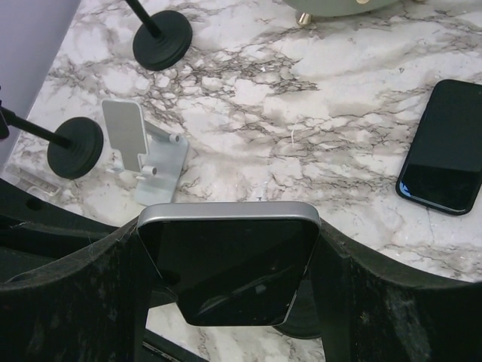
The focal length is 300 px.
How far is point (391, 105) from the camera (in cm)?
36.5
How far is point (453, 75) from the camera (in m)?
0.351
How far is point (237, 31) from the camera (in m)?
0.470
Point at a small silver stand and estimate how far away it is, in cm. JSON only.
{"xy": [132, 145], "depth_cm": 36.6}
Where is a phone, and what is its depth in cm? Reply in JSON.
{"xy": [233, 259], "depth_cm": 12.5}
